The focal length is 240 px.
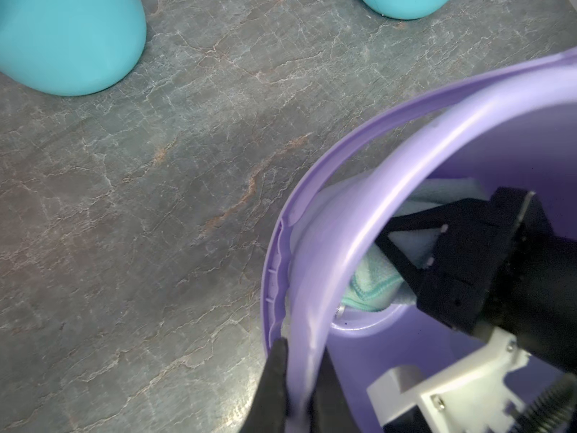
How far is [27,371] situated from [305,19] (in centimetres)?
50.2

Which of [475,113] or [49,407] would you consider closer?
[475,113]

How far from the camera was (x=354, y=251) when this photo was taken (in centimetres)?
6.8

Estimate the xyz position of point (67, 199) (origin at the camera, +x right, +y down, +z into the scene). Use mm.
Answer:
(-246, -18, 275)

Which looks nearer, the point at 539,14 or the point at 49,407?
the point at 49,407

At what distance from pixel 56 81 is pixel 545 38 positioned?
2.204 ft

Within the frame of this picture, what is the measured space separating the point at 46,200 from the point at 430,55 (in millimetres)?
522

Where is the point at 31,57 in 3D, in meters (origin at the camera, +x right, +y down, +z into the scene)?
(-0.235, -0.136, 0.224)

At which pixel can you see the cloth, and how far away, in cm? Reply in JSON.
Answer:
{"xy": [373, 279], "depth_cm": 17.5}

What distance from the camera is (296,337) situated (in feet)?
0.238

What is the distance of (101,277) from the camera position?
0.262 metres

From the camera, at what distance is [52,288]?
0.845 ft

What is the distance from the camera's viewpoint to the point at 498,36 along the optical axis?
14.39 inches

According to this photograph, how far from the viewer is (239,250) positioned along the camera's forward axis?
0.277m

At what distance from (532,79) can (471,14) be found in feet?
1.475

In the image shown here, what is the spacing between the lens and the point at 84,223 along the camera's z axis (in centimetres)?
27.1

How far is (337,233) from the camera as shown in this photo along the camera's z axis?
7.0cm
